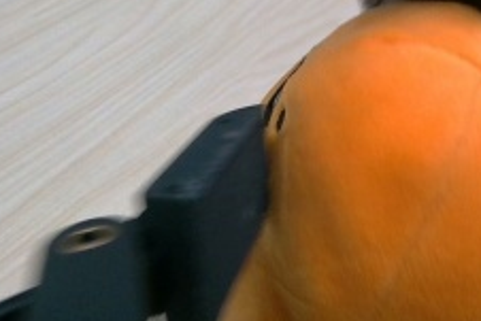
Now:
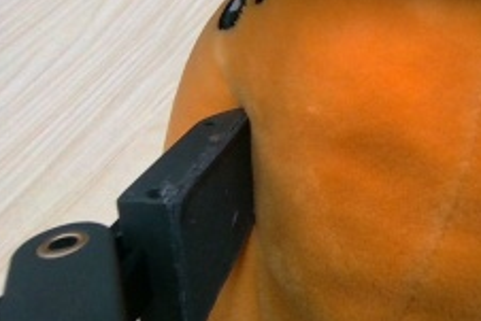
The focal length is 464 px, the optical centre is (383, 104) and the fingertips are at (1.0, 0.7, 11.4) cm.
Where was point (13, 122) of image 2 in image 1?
[65, 95]
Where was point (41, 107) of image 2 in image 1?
[101, 79]
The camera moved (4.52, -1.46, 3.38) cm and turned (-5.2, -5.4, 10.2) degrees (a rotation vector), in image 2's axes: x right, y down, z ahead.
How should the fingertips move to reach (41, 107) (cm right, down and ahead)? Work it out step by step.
In image 1: (101, 79)
Lens distortion: small
With the camera's turn undone = (101, 79) rotated by (5.2, 5.4, -10.2) degrees = (153, 83)
Parallax in x = 153 - 41 = 112 px
Pixels from centre = 153 - 383 = -230 px
Depth = (focal length · move right - pixels from centre · move ahead) / parallax = (464 · 4.52 - (-230) · 3.38) / 112 = (2097.28 - (-777.4)) / 112 = 2874.68 / 112 = 25.7 cm
Right of the camera ≈ -19.2 cm
Down from the camera ≈ 0.2 cm
Offset = (right, down, depth) - fingertips = (-19.2, 0.2, 25.7) - (1.0, 0.7, 11.4) = (-20.2, -0.5, 14.3) cm
Would closing now pinch that exact spot? no
